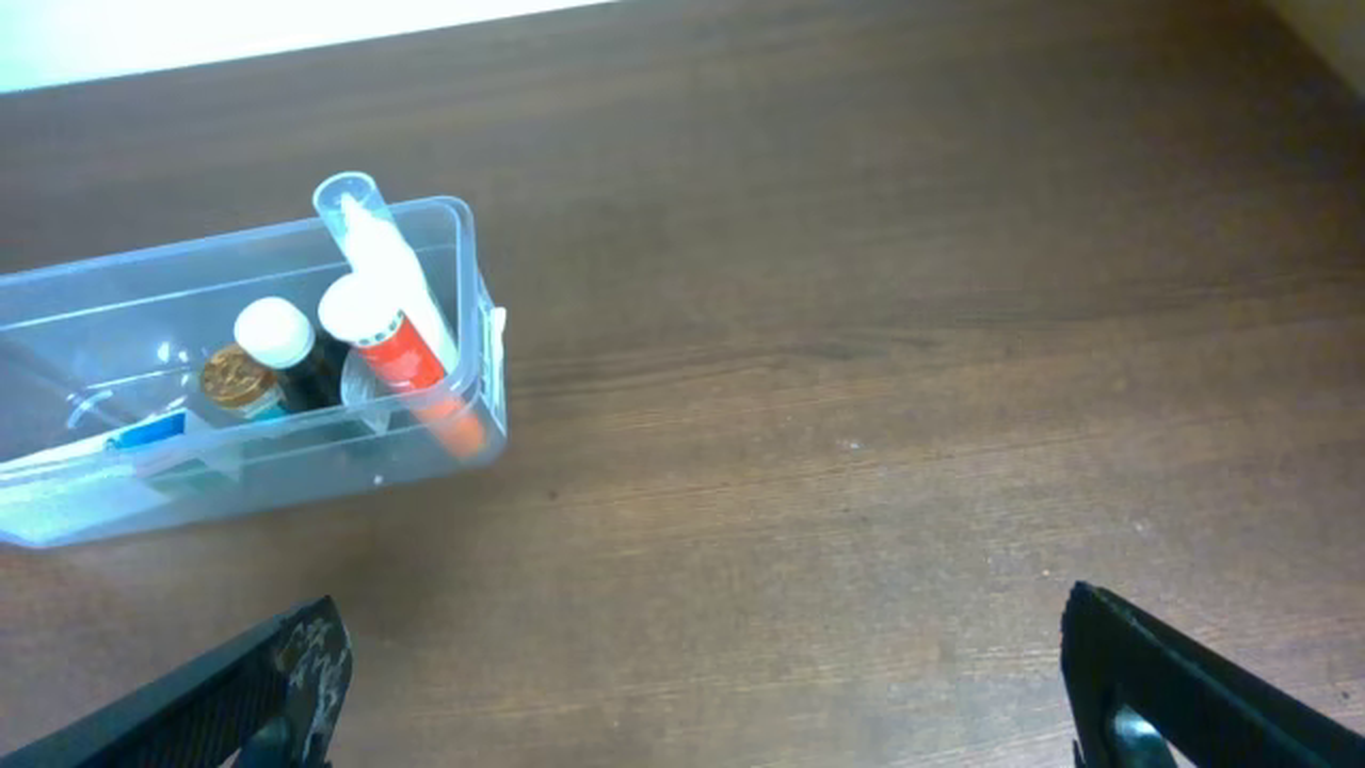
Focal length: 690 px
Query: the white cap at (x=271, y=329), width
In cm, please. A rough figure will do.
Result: 4 cm
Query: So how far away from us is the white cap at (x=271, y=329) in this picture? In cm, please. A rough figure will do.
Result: 33 cm
